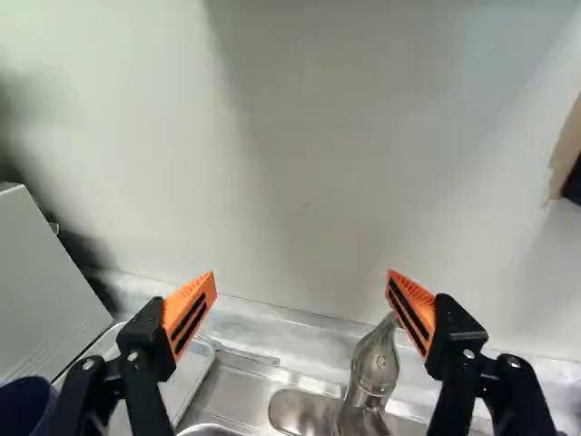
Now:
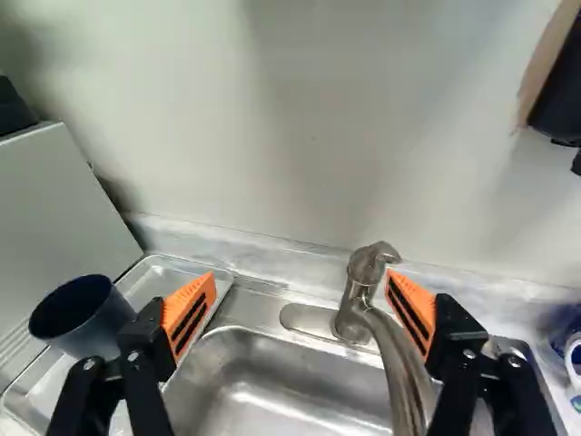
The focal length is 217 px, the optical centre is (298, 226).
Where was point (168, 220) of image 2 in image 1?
[144, 280]
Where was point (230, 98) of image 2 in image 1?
[211, 159]
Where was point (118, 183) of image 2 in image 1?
[90, 241]
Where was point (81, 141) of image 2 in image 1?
[53, 196]
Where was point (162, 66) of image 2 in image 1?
[138, 125]
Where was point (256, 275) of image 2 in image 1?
[242, 347]
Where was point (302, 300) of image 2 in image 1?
[297, 383]
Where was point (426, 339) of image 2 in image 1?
on the gripper
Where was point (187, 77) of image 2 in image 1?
[164, 137]
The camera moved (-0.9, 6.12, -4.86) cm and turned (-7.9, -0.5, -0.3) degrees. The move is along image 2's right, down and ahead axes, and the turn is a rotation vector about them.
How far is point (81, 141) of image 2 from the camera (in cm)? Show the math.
Match in image 1: (53, 196)
Lens distortion: too large to triangulate
Depth by eye ≈ 43.0 cm
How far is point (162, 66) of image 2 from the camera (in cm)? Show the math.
Match in image 1: (138, 125)
Lens distortion: small
Without the rotation = (138, 125) rotated by (7.9, 0.5, 0.3) degrees = (129, 86)
Shift in x = 129 - 162 = -33 px
Pixels from centre = 129 - 298 = -169 px
Depth = (focal length × move right - pixels from centre × move ahead) / shift = (217 × (-0.9) - (-169) × (-4.86)) / (-33) = (-195.3 - 821.34) / (-33) = -1016.64 / (-33) = 30.8 cm
